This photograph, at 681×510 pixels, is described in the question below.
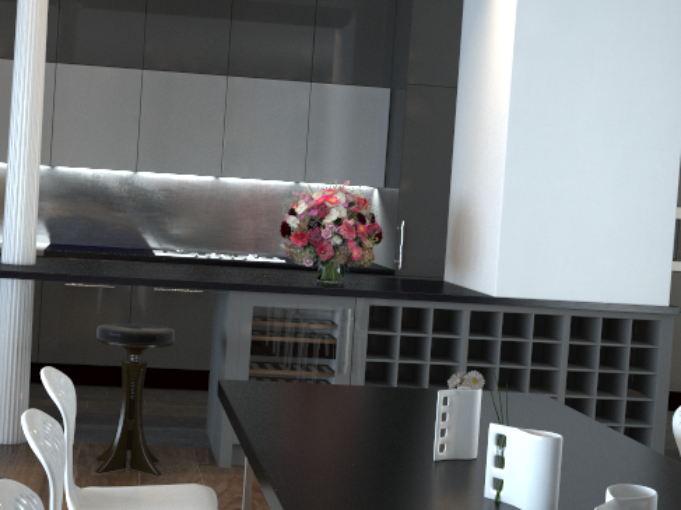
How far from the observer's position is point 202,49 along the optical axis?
8678mm

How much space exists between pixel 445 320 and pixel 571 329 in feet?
2.31

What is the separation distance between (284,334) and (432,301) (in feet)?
2.52

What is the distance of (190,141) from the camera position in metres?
8.70

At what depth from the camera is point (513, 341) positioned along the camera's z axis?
6.73m

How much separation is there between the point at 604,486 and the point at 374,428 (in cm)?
78

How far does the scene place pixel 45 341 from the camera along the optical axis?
26.9 ft

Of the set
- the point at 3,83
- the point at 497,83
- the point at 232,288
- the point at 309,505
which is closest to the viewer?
the point at 309,505

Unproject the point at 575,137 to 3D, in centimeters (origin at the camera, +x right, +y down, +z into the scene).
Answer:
(120, -60, 640)

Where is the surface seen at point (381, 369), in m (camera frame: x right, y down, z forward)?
(0.21, 0.61, 6.65)

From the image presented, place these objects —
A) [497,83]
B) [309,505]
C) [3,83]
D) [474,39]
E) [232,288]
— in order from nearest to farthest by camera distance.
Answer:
[309,505] < [232,288] < [497,83] < [474,39] < [3,83]

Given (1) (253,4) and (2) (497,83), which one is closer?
(2) (497,83)

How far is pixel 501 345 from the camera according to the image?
676cm

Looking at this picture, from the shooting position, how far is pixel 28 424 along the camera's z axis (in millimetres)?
2901

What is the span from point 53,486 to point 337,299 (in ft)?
11.6

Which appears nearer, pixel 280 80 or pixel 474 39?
pixel 474 39

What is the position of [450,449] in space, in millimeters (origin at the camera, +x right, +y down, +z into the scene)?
(291, 515, 3321)

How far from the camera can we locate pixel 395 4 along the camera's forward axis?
8907 millimetres

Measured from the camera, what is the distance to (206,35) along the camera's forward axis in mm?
8672

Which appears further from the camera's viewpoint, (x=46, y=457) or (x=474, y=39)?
(x=474, y=39)

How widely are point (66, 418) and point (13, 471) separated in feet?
8.19

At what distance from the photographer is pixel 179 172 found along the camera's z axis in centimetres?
870

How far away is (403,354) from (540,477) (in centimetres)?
381
